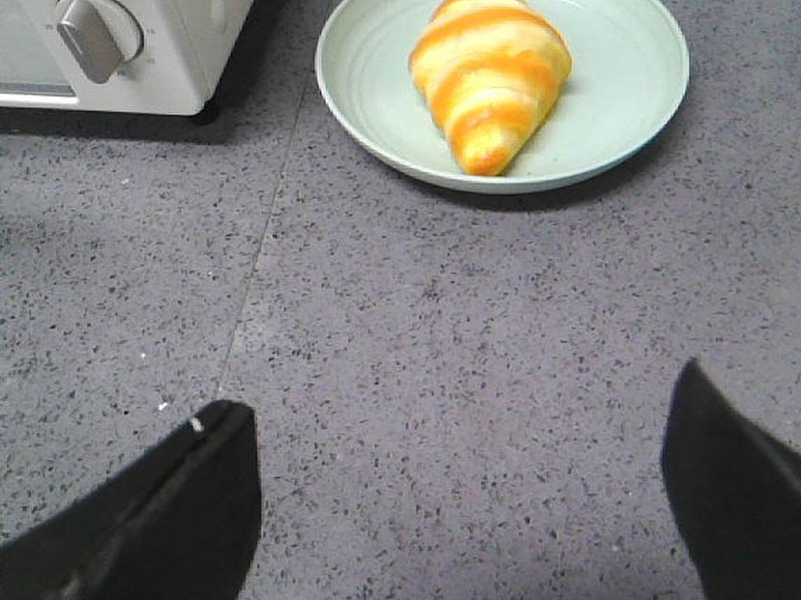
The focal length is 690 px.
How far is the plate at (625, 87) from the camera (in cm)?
35.6
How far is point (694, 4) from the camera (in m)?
0.437
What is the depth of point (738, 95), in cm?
38.4
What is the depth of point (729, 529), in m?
0.092
